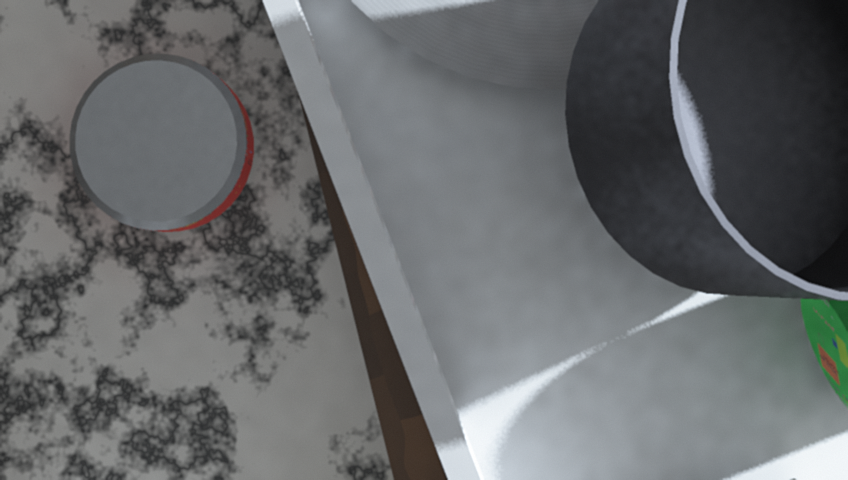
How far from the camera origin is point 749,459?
614mm

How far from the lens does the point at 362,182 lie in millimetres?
544

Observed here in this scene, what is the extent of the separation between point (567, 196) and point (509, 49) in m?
0.079

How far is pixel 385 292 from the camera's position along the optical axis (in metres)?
0.543

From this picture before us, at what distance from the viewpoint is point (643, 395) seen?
61.4cm

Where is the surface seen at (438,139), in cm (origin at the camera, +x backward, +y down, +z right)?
(-61.7, -5.0, 0.7)

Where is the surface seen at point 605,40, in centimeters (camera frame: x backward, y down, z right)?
(-51.4, -8.3, 7.6)

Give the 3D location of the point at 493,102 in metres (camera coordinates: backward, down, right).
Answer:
(-0.617, -0.069, 0.035)

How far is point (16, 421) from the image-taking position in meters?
0.618

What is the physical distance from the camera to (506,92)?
0.617 meters

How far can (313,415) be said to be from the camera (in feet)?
2.027

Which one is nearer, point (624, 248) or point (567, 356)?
point (624, 248)

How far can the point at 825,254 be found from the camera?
576 millimetres

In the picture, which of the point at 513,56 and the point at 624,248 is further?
the point at 513,56

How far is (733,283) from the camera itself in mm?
507

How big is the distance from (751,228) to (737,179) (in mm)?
24

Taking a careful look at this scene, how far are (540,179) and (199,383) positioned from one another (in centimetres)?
19.9

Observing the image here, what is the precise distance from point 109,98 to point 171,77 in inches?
1.23

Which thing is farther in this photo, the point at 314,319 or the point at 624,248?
the point at 314,319

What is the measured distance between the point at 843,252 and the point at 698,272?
93mm

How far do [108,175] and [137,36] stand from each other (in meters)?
0.081
